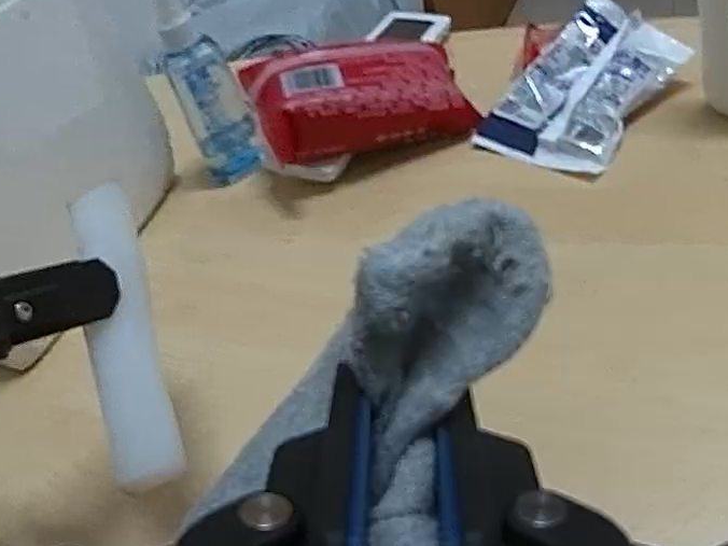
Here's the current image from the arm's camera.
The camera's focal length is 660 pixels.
Pushing the grey sock to the red wipes pack moves it, in depth from the camera, farther
The grey sock is the target; the vertical direction the red wipes pack needs to travel in the image is down.
